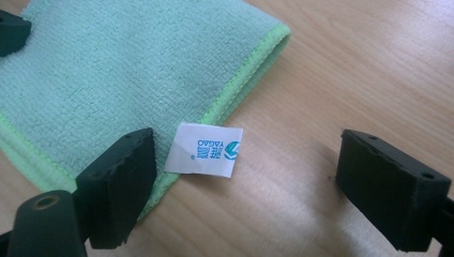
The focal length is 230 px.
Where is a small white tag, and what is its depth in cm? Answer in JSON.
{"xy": [206, 146], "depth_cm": 8.9}
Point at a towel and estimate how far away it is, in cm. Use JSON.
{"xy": [126, 66], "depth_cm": 10.1}
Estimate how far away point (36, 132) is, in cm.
9.6
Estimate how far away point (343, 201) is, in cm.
9.7
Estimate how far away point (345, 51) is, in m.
0.129
